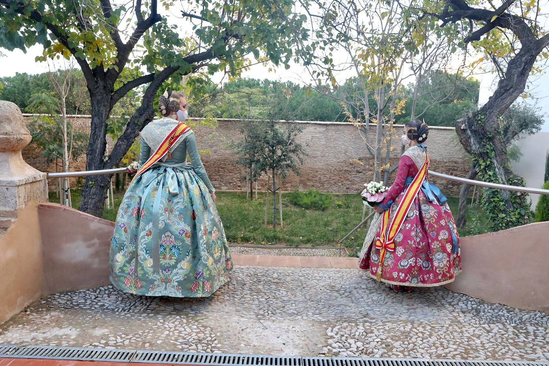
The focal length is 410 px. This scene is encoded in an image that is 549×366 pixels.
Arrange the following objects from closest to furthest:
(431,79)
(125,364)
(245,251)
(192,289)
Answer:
(125,364), (192,289), (245,251), (431,79)

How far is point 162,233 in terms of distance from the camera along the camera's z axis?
116 inches

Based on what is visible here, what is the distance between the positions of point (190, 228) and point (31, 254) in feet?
3.79

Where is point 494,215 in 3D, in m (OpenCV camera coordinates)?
(3.55, 0.53, 6.65)

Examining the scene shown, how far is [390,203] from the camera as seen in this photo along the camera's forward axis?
3486 mm

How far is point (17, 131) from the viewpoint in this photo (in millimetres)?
2828

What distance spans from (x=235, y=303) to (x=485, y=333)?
179 cm

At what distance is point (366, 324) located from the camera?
2.88m

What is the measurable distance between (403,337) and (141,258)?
1869 millimetres

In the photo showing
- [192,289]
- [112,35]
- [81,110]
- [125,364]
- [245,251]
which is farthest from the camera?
[81,110]

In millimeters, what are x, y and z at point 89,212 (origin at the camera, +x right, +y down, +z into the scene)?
(-2312, 366, 5194)

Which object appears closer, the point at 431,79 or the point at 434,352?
the point at 434,352

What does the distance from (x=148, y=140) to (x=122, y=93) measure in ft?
7.97

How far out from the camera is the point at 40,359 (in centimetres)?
231

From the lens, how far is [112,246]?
3090 millimetres

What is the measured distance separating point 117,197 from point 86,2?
8553mm

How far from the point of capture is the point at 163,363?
231 centimetres

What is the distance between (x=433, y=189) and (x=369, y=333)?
138 cm

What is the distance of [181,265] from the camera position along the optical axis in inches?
116

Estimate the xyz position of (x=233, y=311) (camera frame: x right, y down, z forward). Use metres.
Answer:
(-0.30, 0.95, 3.05)

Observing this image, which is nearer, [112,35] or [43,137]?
[112,35]

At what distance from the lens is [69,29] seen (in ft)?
16.0

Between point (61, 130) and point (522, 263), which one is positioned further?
point (61, 130)
